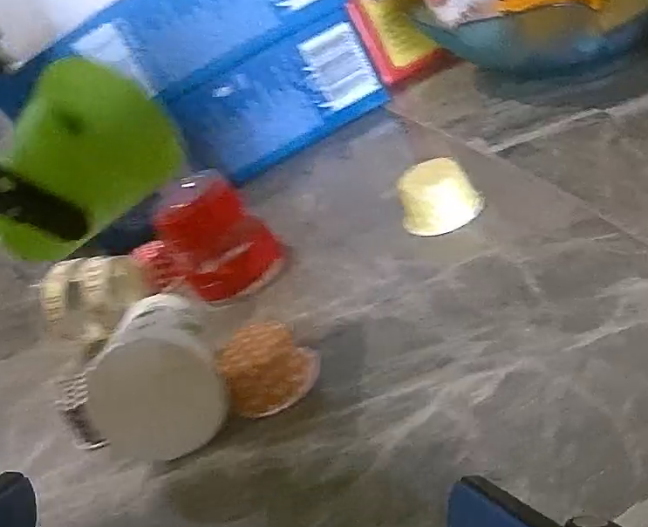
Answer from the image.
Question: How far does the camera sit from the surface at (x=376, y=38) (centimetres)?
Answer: 60.9

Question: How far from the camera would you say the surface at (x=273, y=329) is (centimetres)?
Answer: 32.8

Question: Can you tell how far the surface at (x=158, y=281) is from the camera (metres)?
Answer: 0.476

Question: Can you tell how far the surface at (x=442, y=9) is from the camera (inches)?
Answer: 18.2

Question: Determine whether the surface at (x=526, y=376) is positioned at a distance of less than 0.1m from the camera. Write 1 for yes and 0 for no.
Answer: 0

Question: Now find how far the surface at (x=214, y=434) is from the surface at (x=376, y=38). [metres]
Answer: 0.435

